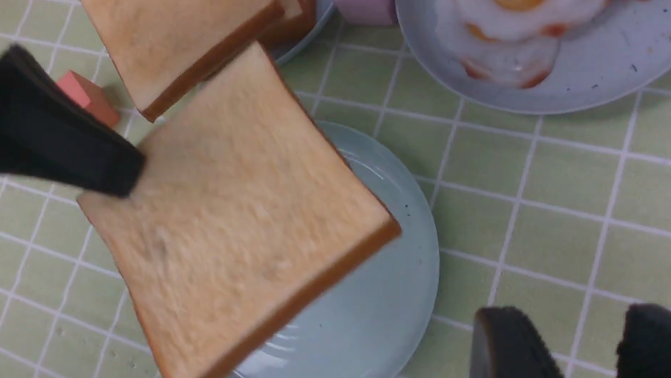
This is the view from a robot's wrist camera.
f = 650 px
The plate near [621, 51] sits 38cm from the camera.
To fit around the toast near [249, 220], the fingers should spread 11cm.
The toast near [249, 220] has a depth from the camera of 29cm.
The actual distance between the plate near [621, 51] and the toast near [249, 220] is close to 24cm.
